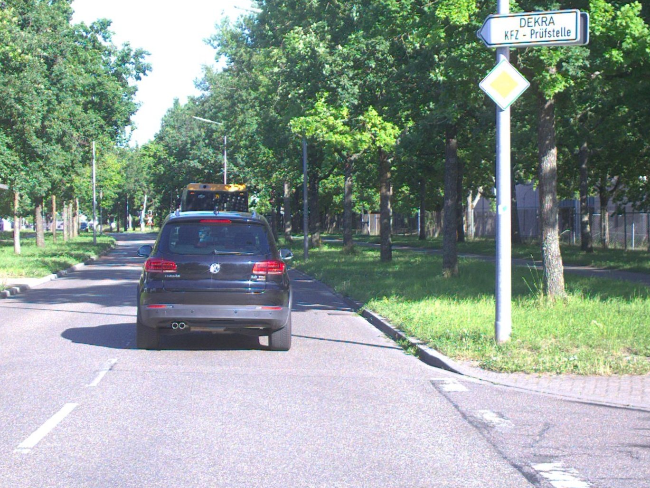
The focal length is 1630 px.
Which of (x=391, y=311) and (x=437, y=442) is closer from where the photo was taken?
(x=437, y=442)

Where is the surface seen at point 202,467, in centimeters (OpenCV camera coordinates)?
(-76, 137, 1004)

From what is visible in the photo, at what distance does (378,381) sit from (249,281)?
2738mm

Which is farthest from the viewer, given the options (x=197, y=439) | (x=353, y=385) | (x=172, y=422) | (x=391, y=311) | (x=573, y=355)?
(x=391, y=311)

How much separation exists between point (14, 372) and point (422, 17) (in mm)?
9066

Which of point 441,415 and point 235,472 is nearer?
point 235,472

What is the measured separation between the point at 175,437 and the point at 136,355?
699cm

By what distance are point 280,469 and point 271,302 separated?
26.9ft

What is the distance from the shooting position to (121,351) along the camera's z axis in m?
19.1

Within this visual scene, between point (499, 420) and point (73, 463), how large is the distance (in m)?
3.96

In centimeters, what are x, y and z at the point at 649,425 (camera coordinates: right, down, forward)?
(251, 139, 1266)

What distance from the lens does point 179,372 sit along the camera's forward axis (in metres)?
16.6

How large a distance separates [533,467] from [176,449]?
7.77ft

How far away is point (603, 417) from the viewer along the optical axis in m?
13.1

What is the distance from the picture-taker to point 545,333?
61.7ft

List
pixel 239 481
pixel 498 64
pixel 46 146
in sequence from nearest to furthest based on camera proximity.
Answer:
1. pixel 239 481
2. pixel 498 64
3. pixel 46 146

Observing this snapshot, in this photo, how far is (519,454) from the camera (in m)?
10.9

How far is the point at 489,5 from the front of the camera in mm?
21952

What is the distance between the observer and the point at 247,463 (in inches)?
410

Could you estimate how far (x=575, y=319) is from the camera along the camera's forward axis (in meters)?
21.3

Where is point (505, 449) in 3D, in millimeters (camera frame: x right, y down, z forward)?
(1248, 1409, 11277)

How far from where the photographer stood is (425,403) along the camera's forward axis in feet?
46.4

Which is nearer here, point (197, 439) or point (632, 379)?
point (197, 439)
